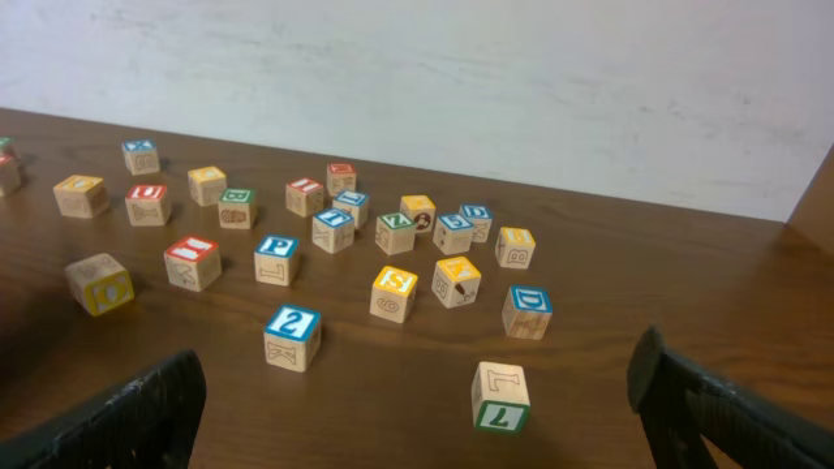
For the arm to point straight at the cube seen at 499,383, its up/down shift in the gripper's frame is 13 cm down.
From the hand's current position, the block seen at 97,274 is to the left.
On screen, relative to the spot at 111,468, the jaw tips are higher.
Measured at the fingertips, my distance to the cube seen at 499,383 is 19 cm.
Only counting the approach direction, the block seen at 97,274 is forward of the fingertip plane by 19 cm.
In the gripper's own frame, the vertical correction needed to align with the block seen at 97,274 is 8 cm down.
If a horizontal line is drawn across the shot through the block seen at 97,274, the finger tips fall below it.
